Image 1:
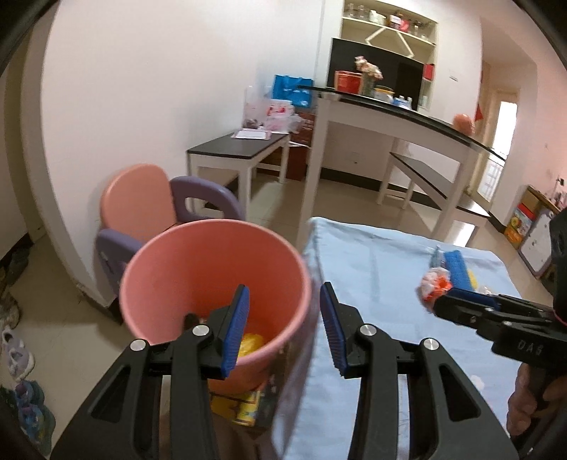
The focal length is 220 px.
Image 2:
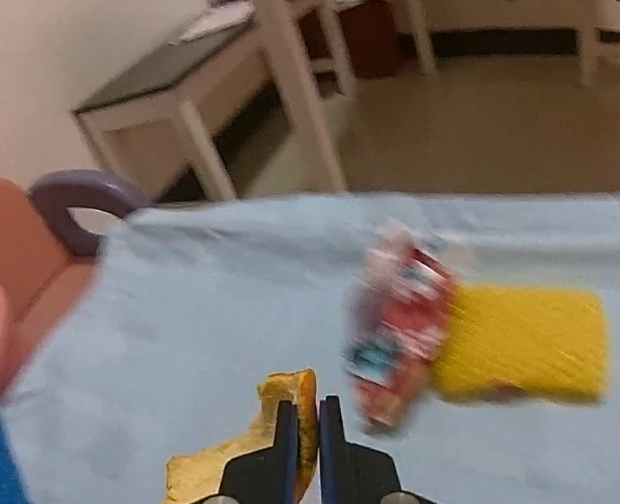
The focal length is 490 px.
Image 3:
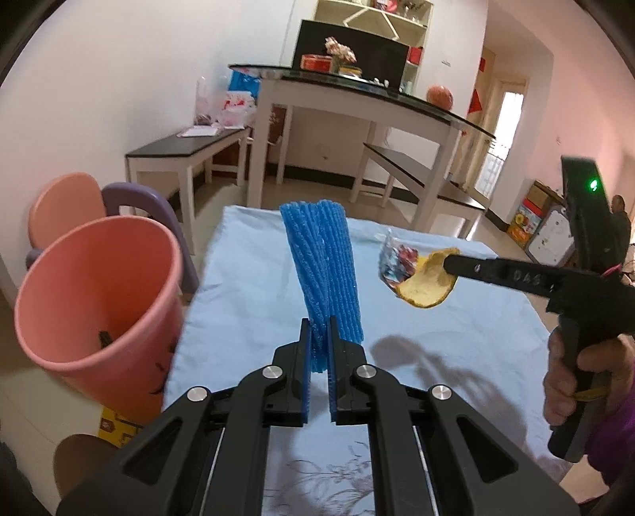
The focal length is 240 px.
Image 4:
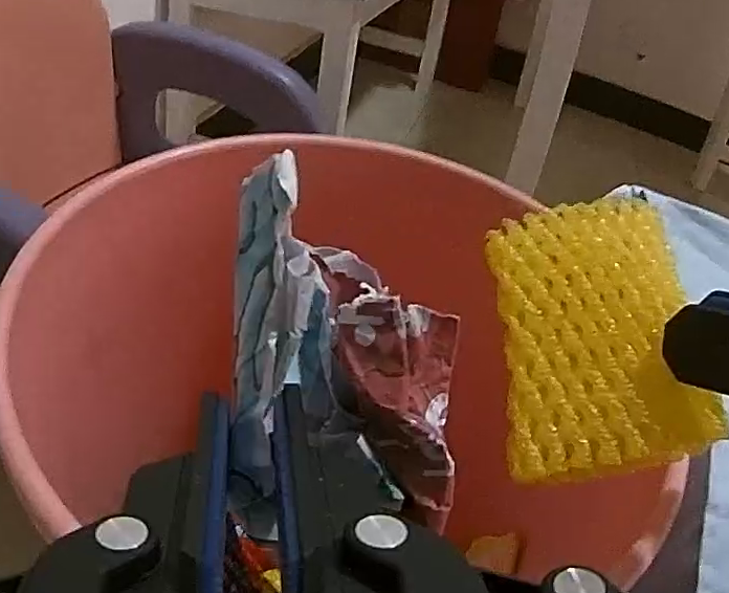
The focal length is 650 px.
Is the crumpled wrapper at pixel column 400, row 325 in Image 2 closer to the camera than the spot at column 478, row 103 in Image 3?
yes

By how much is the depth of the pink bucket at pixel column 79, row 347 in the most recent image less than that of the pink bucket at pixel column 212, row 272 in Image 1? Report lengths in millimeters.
132

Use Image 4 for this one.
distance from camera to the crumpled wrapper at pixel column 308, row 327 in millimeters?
128

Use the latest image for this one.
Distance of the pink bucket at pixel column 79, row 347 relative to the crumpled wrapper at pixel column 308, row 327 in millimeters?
124

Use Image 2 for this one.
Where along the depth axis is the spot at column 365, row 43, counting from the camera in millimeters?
1620

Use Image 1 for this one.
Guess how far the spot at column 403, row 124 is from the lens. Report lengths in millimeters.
594

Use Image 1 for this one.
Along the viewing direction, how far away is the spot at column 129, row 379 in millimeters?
46

